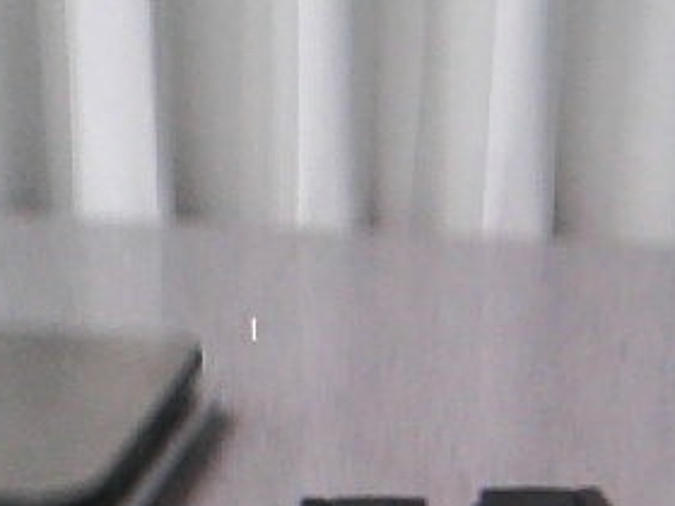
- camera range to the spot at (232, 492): 456 millimeters
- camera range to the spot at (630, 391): 545 millimeters
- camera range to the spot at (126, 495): 409 millimeters
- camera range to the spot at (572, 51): 774 millimeters
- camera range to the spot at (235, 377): 567 millimeters
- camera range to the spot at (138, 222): 836 millimeters
